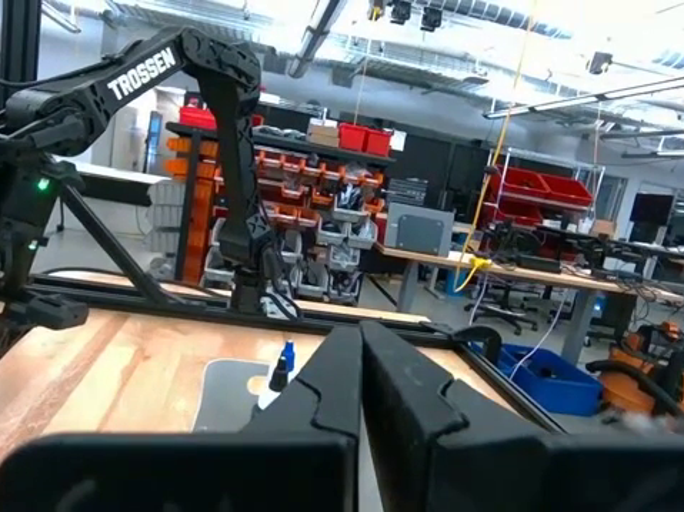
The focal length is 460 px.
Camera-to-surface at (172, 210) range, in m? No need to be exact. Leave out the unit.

2.6

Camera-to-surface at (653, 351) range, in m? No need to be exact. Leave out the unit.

2.5

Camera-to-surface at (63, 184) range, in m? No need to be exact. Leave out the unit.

0.4

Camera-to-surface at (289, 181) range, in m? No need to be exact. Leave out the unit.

2.4

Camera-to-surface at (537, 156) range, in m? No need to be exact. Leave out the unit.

5.3

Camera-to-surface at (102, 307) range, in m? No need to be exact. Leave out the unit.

0.7

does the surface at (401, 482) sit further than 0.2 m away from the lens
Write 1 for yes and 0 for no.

0

